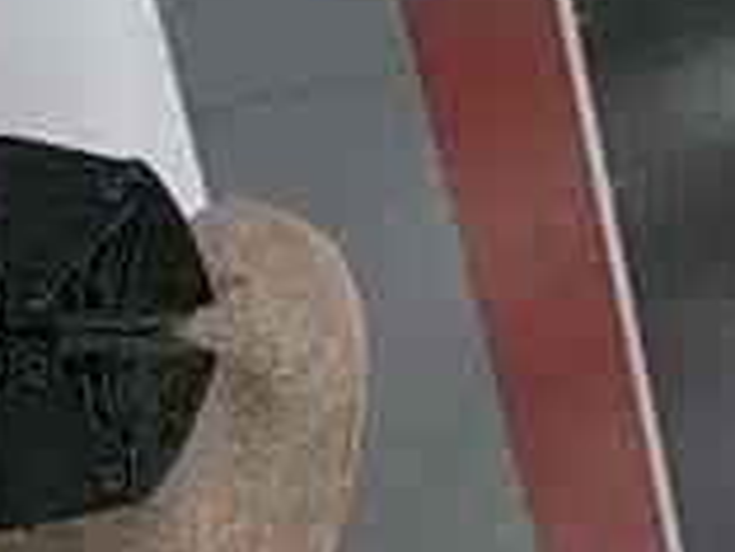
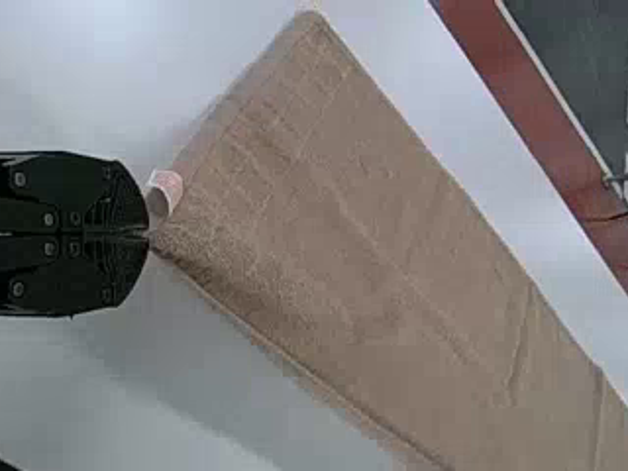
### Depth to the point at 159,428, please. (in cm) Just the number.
26

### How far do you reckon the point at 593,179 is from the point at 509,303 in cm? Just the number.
322

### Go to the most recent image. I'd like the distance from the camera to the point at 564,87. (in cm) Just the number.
317

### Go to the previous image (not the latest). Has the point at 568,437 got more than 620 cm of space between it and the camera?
no

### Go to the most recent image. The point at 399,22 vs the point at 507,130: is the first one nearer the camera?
yes

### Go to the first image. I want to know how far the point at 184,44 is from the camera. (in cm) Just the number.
171

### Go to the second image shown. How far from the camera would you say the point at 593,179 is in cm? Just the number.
314

